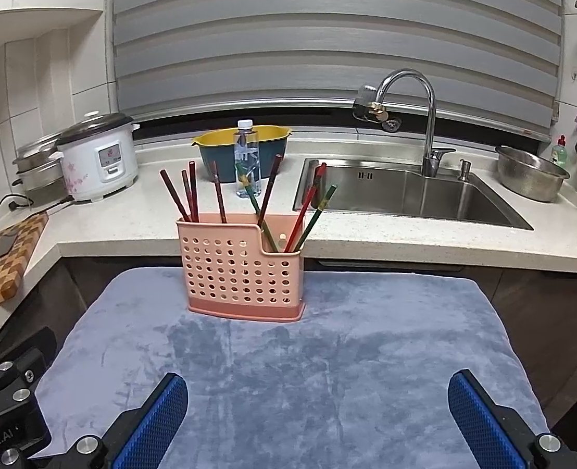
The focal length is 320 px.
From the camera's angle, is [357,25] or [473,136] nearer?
[357,25]

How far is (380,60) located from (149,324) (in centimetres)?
101.4

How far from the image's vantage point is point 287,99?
1.05 metres

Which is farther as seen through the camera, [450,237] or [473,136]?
[473,136]

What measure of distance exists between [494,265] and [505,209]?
0.959ft

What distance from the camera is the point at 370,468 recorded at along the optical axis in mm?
247

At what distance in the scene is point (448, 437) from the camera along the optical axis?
26.3cm

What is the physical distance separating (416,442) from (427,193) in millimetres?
854

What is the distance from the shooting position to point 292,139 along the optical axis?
1073 millimetres

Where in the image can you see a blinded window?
[331,24]

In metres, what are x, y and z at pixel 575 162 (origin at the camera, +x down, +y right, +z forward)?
(-0.315, 0.994, 0.791)

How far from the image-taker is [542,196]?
2.576 ft

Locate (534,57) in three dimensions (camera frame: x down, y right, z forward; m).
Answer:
(-0.725, 0.874, 0.811)

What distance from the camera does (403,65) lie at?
3.090 ft

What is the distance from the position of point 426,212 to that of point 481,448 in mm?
1033

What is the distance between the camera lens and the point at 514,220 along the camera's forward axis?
679 mm

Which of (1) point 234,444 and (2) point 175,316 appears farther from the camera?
(2) point 175,316

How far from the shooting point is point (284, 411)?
323 millimetres
